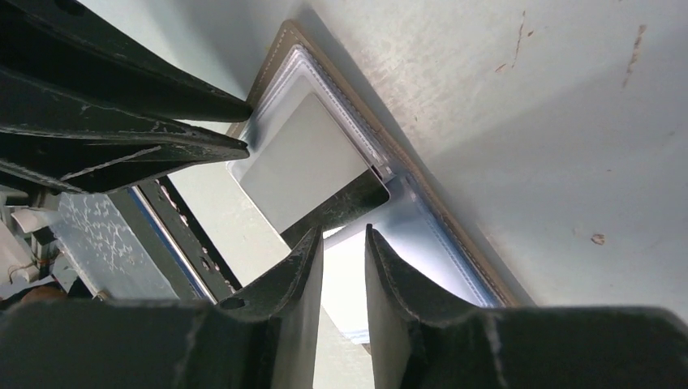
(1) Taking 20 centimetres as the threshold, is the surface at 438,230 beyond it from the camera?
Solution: No.
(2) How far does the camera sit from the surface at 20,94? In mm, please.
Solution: 112 millimetres.
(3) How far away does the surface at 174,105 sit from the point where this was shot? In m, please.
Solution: 0.16 metres.
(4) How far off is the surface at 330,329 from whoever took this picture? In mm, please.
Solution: 238 millimetres.
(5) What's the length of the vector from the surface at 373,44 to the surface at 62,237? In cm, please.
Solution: 70 centimetres.
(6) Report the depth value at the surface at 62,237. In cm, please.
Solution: 60 centimetres.
